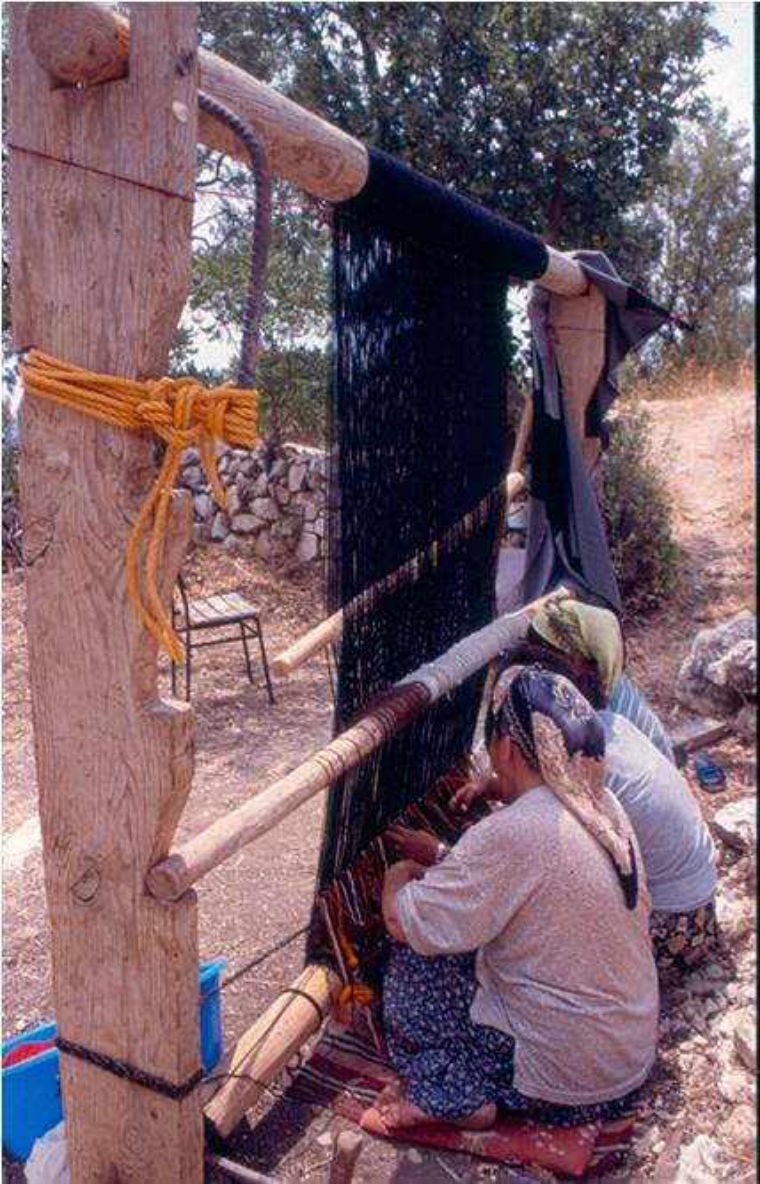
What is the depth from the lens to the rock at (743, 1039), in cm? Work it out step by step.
Edge pixels: (750, 1006), (751, 1072)
Real size across the view ~ 15.3 cm
Apparent size = sqrt((751 - 750)**2 + (1072 - 1006)**2) = 66 px
Focal length ~ 1050 px
Distance = focal length * real size / apparent size = 1050 * 15.3 / 66 = 243.4 cm
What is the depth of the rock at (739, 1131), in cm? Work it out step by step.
Edge pixels: (744, 1104), (744, 1158)
Real size across the view ~ 11.6 cm
Apparent size = 1158 - 1104 = 54 px
Distance = focal length * real size / apparent size = 1050 * 11.6 / 54 = 225.6 cm
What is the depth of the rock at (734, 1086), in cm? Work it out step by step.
Edge pixels: (717, 1086), (755, 1086)
Real size across the view ~ 8.7 cm
Apparent size = 755 - 717 = 38 px
Distance = focal length * real size / apparent size = 1050 * 8.7 / 38 = 240.4 cm
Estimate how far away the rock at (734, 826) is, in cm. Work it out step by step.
Edge pixels: (744, 797), (743, 851)
Real size across the view ~ 17.7 cm
Apparent size = sqrt((744 - 743)**2 + (851 - 797)**2) = 54 px
Distance = focal length * real size / apparent size = 1050 * 17.7 / 54 = 344.2 cm
